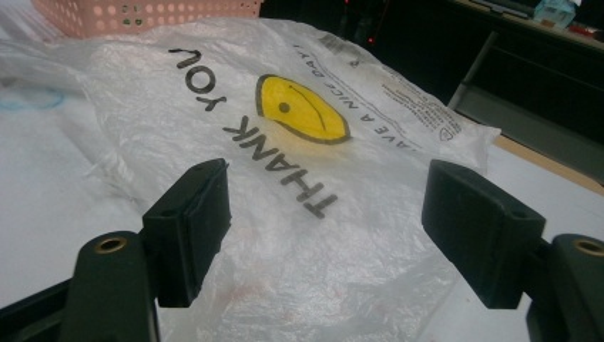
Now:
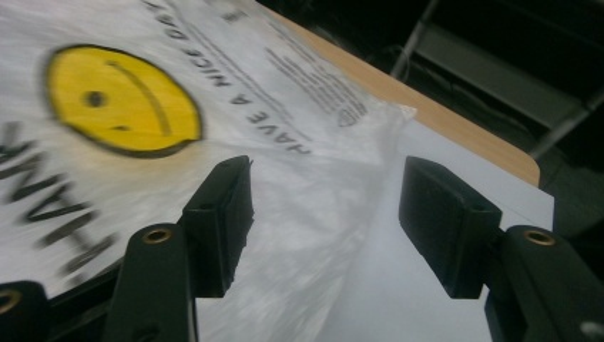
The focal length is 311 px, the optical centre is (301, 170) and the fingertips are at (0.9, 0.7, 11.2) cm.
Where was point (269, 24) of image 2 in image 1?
[383, 69]
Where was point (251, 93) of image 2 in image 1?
[373, 113]
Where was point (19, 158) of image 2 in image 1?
[253, 136]
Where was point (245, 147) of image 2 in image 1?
[378, 148]
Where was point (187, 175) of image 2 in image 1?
[347, 157]
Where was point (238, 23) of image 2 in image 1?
[359, 67]
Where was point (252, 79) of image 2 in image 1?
[373, 104]
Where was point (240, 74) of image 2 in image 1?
[363, 101]
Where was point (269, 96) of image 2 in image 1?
[386, 116]
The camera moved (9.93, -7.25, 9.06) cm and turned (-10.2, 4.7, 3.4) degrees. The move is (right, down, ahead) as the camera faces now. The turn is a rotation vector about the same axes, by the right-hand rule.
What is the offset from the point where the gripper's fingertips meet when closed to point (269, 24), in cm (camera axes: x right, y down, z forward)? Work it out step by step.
In image 1: (383, 69)
Lens distortion: small
Corrected for the turn = (383, 69) rotated by (10.2, -4.7, -3.4) degrees = (353, 1)
Shift in x = 353 - 269 = 84 px
Pixels from centre = 353 - 301 = 52 px
Depth = (focal length × move right - pixels from centre × move ahead) / shift = (311 × 9.93 - 52 × 9.06) / 84 = (3088.23 - 471.12) / 84 = 2617.11 / 84 = 31.2 cm
Right of the camera = (x - centre x) × depth / focal length = (269 - 301) × 31.2 / 311 = -3.2 cm
Down from the camera = (y - centre y) × depth / focal length = (24 - 170) × 31.2 / 311 = -14.6 cm
From the fingertips = (right, down, depth) - fingertips = (-3.2, -14.6, 31.2) - (0.9, 0.7, 11.2) = (-4.1, -15.3, 20.0) cm
Would the fingertips close on that exact spot? no
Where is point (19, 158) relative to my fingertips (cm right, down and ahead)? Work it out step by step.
In image 1: (253, 136)
Lens distortion: small
Corrected for the turn = (253, 136) rotated by (10.2, -4.7, -3.4) degrees = (220, 81)
Shift in x = 220 - 19 = 201 px
Pixels from centre = 220 - 301 = -81 px
Depth = (focal length × move right - pixels from centre × move ahead) / shift = (311 × 9.93 - (-81) × 9.06) / 201 = (3088.23 - (-733.86)) / 201 = 3822.09 / 201 = 19.0 cm
Right of the camera ≈ -17.4 cm
Down from the camera ≈ -0.7 cm
From the fingertips = (right, down, depth) - fingertips = (-17.4, -0.7, 19.0) - (0.9, 0.7, 11.2) = (-18.3, -1.4, 7.8) cm
Would the fingertips close on that exact spot? no
